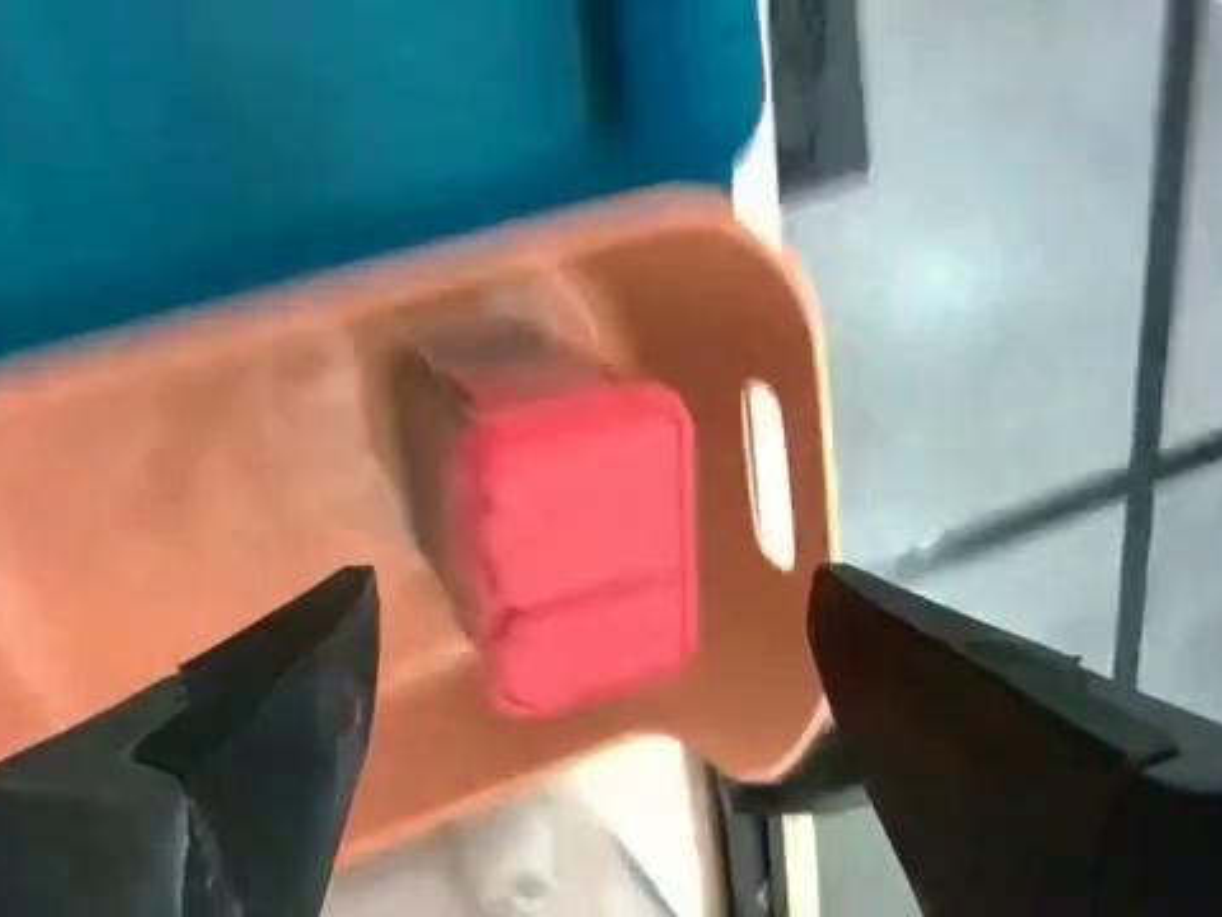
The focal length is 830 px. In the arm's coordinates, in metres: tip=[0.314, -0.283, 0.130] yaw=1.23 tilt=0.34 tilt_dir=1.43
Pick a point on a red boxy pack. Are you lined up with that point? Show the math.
Red boxy pack: at (568, 543)
Where the gripper would land: (499, 498)
Offset right in the picture ≈ 0.013 m
Offset up in the picture ≈ -0.011 m
Picture right, in the arm's axes = (cos(yaw), sin(yaw)) = (cos(1.23), sin(1.23)) = (0.334, 0.942)
Picture up, in the arm's axes = (-sin(yaw), cos(yaw)) = (-0.942, 0.334)
Move = offset right × picture right + offset up × picture up = 0.013 × (0.334, 0.942) + (-0.011) × (-0.942, 0.334) = (0.015, 0.009) m
Target = tip + move = (0.314, -0.283) + (0.015, 0.009) = (0.329, -0.274) m
Distance to move = √(0.015² + 0.009²) = 0.017 m
Lined up (within 0.02 m)? 0.017 < 0.02, so yes
